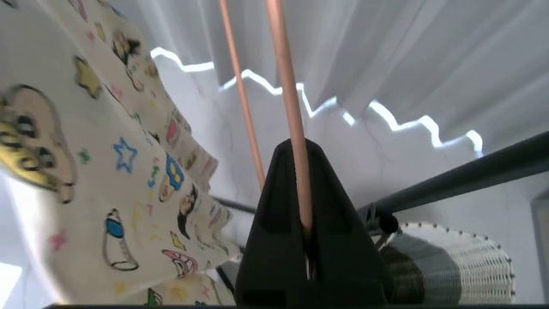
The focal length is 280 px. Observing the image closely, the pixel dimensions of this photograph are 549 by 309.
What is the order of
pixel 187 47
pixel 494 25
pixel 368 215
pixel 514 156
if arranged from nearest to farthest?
pixel 514 156 → pixel 368 215 → pixel 494 25 → pixel 187 47

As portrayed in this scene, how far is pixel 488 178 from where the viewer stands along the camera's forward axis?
19.1cm

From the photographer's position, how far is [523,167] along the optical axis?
0.167 m

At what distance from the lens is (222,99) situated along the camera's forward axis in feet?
3.844

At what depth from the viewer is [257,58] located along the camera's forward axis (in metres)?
1.052

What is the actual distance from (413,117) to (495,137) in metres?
0.349

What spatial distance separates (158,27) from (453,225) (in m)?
1.370

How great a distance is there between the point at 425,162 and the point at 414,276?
0.489 meters

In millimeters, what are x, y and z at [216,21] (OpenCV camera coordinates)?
(-187, -425, 899)

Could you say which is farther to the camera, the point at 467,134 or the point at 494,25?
the point at 467,134

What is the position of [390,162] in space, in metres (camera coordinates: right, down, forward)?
(0.486, 0.044, 1.148)

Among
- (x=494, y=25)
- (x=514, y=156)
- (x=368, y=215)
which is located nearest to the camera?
(x=514, y=156)

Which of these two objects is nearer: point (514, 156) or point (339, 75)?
point (514, 156)

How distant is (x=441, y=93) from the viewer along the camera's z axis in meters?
0.973

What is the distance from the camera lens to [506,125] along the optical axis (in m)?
1.056

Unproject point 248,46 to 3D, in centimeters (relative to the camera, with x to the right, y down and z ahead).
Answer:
(-9.2, -37.9, 99.4)

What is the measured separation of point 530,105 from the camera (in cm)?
92.2

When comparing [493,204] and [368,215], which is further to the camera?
[493,204]

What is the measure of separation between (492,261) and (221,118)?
98.2cm

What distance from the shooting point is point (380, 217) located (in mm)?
352

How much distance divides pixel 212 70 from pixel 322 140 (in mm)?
560

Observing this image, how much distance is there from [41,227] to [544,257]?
60.29 inches

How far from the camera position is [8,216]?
0.959m
